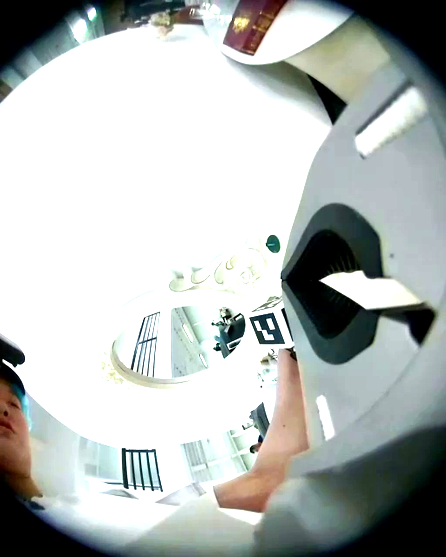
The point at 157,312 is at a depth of 0.365 meters.
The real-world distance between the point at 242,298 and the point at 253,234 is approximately 0.212 meters.
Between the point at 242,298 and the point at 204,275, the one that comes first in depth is the point at 204,275.
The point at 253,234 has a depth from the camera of 0.395 meters.
